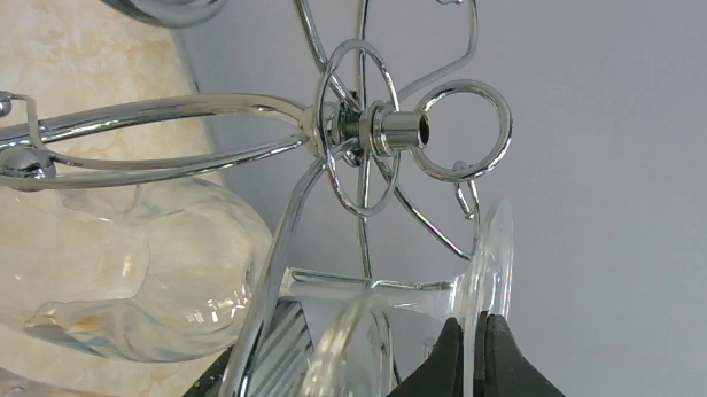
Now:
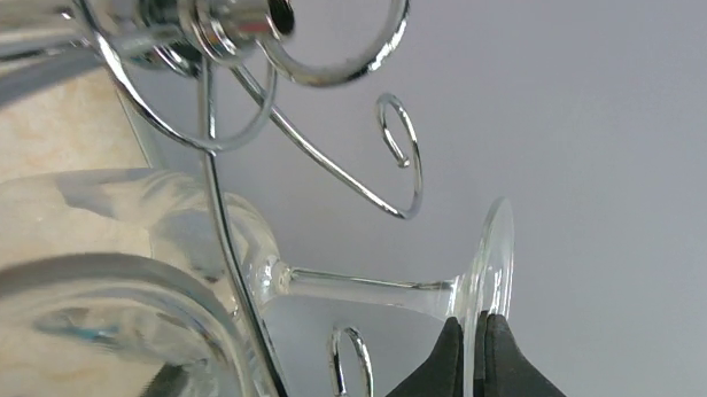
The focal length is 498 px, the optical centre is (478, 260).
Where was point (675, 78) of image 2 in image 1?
[694, 124]
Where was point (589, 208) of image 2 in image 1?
[612, 235]
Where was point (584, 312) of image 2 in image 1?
[604, 329]
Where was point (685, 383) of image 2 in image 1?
out of view
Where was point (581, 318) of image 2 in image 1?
[601, 334]
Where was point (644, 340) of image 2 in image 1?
[659, 357]
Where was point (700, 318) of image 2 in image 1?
out of view
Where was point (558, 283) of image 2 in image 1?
[581, 302]
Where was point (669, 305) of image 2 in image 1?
[683, 326]
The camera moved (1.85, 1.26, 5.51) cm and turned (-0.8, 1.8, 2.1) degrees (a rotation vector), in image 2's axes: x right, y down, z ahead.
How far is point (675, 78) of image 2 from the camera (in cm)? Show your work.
In image 1: (694, 124)
Lens distortion: small
Corrected for the turn = (694, 124) rotated by (0.8, -1.8, -2.1) degrees = (671, 111)
Parallax in y = 111 - 78 = 33 px
Pixels from centre = 111 - 260 = -149 px
Depth = (focal length × move down - pixels from centre × move ahead) / parallax = (498 × 1.26 - (-149) × 5.51) / 33 = (627.48 - (-820.99)) / 33 = 1448.47 / 33 = 43.9 cm
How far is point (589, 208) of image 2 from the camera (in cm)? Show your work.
In image 1: (612, 235)
Lens distortion: small
Corrected for the turn = (612, 235) rotated by (0.8, -1.8, -2.1) degrees = (594, 224)
Parallax in y = 224 - 208 = 16 px
Pixels from centre = 224 - 260 = -36 px
Depth = (focal length × move down - pixels from centre × move ahead) / parallax = (498 × 1.26 - (-36) × 5.51) / 16 = (627.48 - (-198.36)) / 16 = 825.84 / 16 = 51.6 cm
